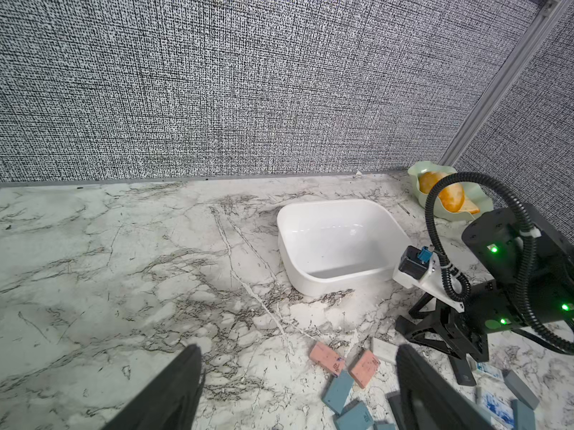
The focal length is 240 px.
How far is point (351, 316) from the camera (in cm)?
38.6
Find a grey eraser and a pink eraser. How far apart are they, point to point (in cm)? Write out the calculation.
Grey eraser: at (517, 386), depth ≈ 35.9 cm
Pink eraser: at (366, 366), depth ≈ 33.4 cm
Difference in the image plane ≈ 23.7 cm
Depth difference = 35.9 − 33.4 = 2.5 cm
Straight-line distance = √(difference in the image plane² + depth difference²) = √(23.7² + 2.5²) = 23.8 cm
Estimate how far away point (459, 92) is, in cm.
69.3
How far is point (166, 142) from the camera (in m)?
0.49
